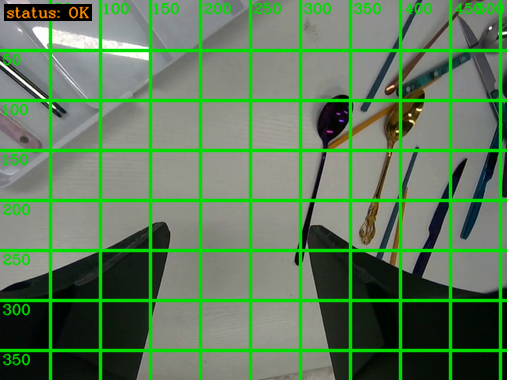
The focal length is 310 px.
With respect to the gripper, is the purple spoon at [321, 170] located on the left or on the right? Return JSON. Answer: {"result": "right"}
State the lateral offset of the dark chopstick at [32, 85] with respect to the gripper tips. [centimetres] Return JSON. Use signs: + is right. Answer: {"right_cm": -17.6}
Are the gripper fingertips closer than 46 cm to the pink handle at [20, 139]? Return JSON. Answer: {"result": true}
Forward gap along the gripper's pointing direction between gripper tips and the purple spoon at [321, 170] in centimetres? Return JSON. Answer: {"result_cm": 17.4}
